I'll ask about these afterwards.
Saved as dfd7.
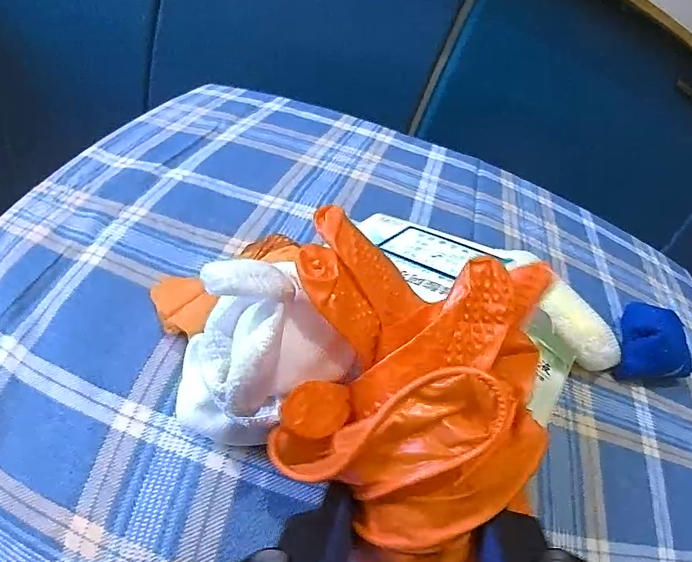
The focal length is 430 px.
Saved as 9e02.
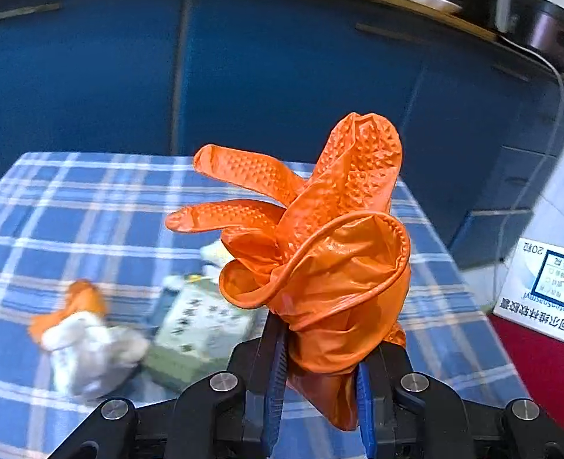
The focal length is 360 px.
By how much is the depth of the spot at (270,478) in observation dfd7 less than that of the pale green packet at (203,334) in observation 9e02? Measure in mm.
102 millimetres
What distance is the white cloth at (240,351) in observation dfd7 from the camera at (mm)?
approx. 91 millimetres
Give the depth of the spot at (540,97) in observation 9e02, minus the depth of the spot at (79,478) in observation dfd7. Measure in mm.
667 millimetres
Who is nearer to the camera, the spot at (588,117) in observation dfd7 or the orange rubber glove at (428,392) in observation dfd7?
the orange rubber glove at (428,392) in observation dfd7
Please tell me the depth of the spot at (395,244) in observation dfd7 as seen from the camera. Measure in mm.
approx. 183 millimetres
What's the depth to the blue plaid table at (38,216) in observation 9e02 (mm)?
approx. 325 millimetres
